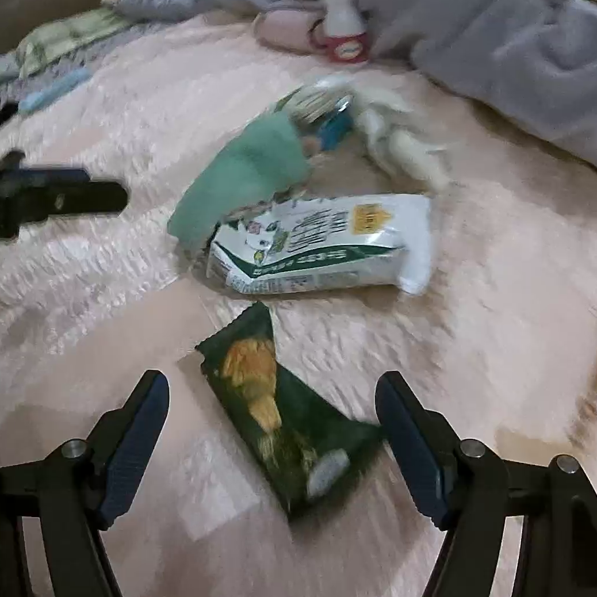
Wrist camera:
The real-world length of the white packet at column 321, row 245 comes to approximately 11.9 centimeters.
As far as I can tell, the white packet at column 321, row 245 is 18.5 centimeters from the camera.
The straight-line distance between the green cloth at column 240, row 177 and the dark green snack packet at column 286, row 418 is 14.1 centimeters.
